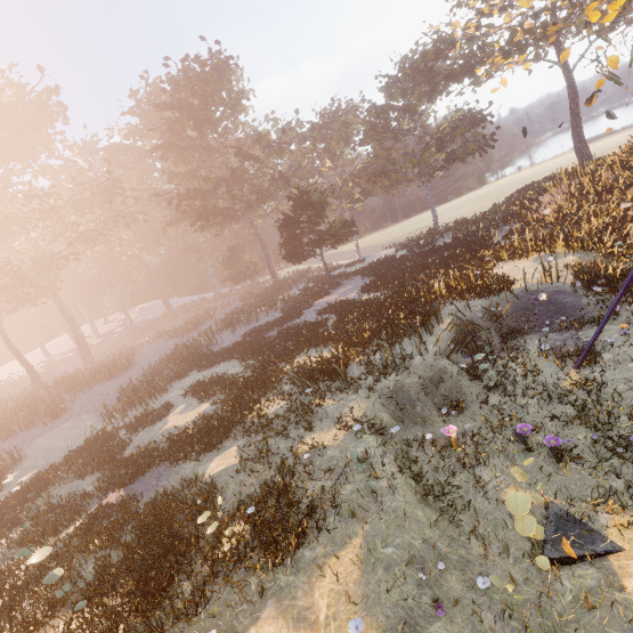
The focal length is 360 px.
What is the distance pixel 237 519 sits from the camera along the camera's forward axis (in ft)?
29.7

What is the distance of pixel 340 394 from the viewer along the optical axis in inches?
519

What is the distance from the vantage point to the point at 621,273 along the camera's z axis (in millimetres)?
14941

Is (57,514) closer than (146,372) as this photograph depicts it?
Yes

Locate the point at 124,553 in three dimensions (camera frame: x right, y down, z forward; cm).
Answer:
(-495, 613, 925)

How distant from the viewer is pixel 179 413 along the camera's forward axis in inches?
720

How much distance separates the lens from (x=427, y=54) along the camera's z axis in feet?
119

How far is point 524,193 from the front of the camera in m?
39.9

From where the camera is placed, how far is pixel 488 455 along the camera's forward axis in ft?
28.9

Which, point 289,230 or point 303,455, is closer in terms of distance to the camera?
point 303,455

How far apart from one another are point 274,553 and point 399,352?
8.26m

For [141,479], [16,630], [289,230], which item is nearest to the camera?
[16,630]

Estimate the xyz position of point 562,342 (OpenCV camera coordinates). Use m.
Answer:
(8.22, 0.89, 12.31)

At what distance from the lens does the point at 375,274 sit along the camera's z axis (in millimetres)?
30446

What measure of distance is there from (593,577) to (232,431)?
1031 cm

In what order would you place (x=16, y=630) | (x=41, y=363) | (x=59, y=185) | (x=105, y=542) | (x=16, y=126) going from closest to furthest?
(x=16, y=630) → (x=105, y=542) → (x=16, y=126) → (x=59, y=185) → (x=41, y=363)

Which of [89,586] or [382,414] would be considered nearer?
[89,586]

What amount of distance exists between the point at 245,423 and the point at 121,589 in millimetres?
6197

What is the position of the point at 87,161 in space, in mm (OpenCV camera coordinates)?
(-39650, -26703, 62863)

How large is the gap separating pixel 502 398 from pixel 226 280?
1794 inches

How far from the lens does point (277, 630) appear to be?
605 cm

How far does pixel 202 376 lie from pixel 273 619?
18225mm

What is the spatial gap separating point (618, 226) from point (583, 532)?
16.4m
